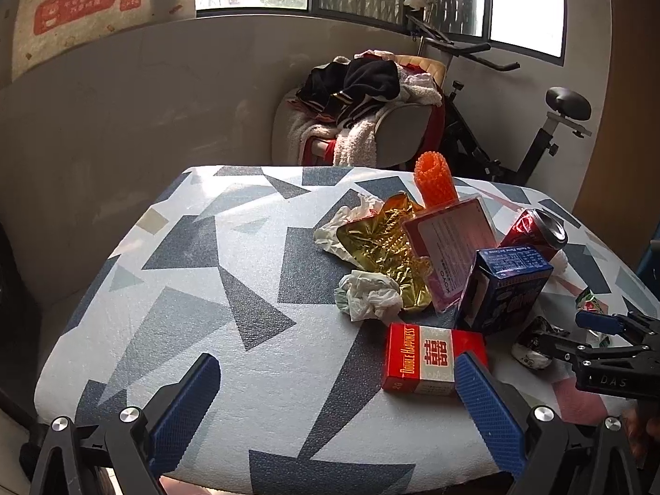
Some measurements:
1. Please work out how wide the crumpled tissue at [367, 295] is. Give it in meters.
0.041 m
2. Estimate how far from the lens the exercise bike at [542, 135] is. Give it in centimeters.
83.1 cm
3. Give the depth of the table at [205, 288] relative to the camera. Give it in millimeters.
301 mm
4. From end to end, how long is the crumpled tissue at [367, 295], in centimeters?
6.4 cm
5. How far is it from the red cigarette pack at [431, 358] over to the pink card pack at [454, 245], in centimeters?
14.7 cm
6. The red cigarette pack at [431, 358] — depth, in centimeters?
21.6 cm
